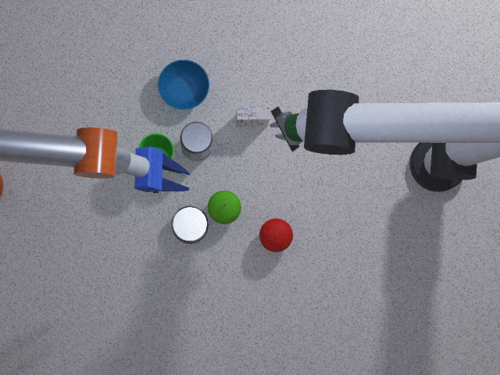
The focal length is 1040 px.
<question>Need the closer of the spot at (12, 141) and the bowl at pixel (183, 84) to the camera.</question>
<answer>the spot at (12, 141)</answer>
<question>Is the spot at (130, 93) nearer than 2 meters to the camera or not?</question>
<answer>no</answer>
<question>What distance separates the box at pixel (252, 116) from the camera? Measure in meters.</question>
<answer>2.38 meters</answer>
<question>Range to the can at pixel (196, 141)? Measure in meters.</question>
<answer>2.34 meters</answer>
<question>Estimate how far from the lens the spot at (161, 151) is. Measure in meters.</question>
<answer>2.09 meters</answer>
